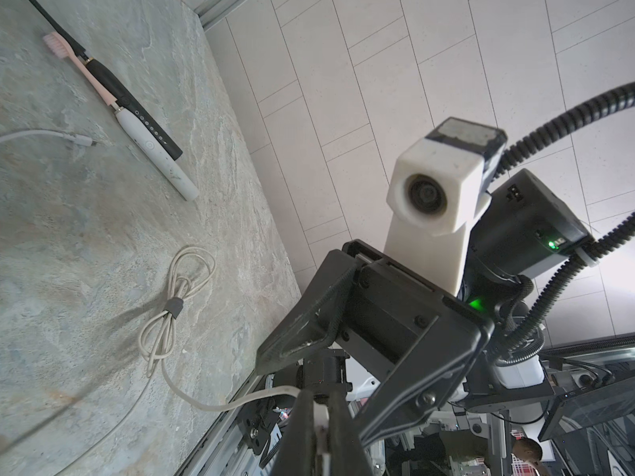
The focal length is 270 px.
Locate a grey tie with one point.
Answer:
(174, 306)

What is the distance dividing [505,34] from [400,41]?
20.2 cm

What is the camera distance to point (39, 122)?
279 millimetres

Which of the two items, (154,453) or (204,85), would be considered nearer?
(154,453)

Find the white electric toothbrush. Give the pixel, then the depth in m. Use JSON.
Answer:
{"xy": [157, 161], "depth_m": 0.386}

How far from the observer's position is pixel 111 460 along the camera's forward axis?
0.240m

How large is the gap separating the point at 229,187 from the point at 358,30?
1.407 feet

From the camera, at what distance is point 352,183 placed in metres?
0.668

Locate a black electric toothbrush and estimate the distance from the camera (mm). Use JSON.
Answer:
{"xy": [129, 104], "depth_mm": 362}

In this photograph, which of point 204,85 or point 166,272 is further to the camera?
point 204,85

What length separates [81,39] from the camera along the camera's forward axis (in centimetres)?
35.3

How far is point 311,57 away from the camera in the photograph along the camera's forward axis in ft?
2.080

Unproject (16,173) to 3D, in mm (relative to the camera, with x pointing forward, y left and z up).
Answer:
(248, 270, 54)

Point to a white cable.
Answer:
(243, 403)

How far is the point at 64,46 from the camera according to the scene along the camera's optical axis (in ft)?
1.034

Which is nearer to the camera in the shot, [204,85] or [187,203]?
[187,203]

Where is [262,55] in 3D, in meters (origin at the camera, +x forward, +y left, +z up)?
(0.660, 0.131, 0.408)

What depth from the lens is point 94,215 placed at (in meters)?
0.297

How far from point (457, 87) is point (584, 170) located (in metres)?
0.311

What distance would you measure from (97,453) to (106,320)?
0.364 feet

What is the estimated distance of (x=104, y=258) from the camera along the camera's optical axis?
11.51 inches
